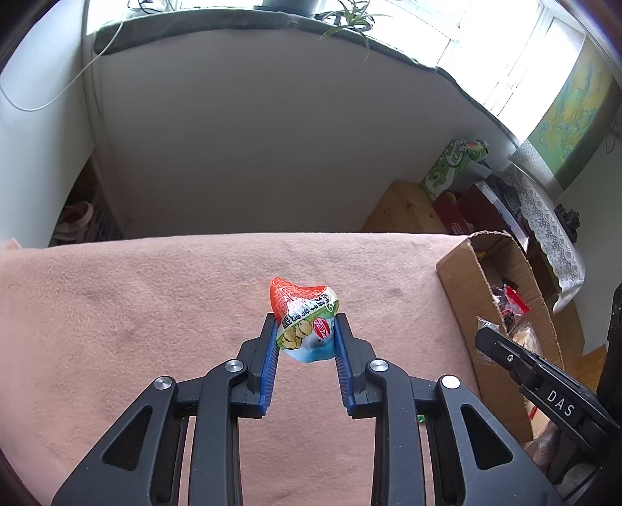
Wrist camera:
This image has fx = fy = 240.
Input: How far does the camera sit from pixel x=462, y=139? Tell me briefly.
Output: Roughly 70.4 cm from the viewpoint.
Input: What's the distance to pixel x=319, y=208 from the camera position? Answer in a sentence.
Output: It's about 92.0 cm away.
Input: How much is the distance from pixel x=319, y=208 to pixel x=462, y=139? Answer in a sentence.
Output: The distance is about 66.1 cm.
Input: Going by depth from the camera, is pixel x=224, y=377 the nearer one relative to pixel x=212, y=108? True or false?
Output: true
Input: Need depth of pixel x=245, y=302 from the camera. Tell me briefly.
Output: Roughly 20.3 cm.
